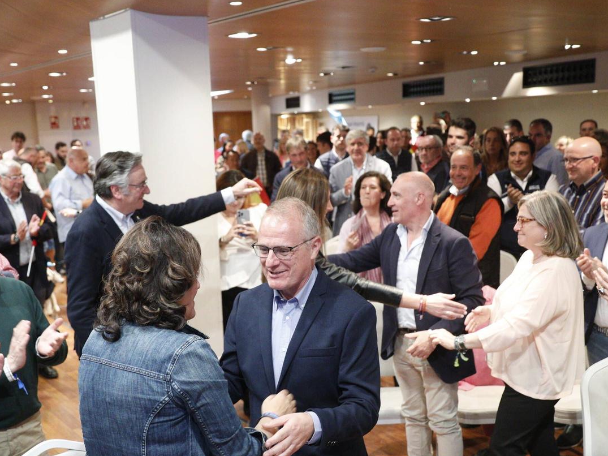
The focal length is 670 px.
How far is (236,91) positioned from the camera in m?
21.2

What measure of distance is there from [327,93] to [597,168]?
1568cm

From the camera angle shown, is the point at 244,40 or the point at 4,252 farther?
the point at 244,40

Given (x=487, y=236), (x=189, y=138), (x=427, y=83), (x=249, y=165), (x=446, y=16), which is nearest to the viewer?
(x=487, y=236)

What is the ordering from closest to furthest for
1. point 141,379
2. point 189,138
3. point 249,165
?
1. point 141,379
2. point 189,138
3. point 249,165

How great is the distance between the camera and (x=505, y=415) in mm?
3083

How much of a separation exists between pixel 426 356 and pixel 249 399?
3.31 ft

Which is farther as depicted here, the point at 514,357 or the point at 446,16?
the point at 446,16

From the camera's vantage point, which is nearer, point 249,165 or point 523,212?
point 523,212

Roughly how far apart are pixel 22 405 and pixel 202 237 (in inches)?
120

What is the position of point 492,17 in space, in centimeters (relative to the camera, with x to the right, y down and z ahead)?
(202, -226, 745)

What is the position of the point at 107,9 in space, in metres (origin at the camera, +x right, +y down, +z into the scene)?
(-1.53, -1.70, 5.24)

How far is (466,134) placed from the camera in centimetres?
671

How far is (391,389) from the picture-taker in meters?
3.99

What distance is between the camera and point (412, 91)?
55.2 feet

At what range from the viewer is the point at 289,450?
69.5 inches

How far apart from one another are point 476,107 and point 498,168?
11.4 meters

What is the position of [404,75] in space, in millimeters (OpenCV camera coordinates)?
(2330, -3559, 16058)

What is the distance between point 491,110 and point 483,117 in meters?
0.35

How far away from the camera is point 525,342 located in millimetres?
3000

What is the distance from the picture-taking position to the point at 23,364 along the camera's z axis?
222 cm

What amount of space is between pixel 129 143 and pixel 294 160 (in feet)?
8.59

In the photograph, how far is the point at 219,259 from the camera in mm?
5489
